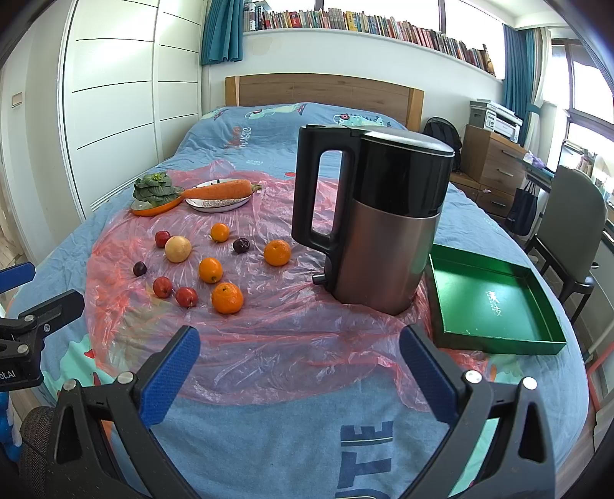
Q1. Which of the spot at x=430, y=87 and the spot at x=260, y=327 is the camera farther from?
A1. the spot at x=430, y=87

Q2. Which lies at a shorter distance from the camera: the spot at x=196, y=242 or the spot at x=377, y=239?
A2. the spot at x=377, y=239

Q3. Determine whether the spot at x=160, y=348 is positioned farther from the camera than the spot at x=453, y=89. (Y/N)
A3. N

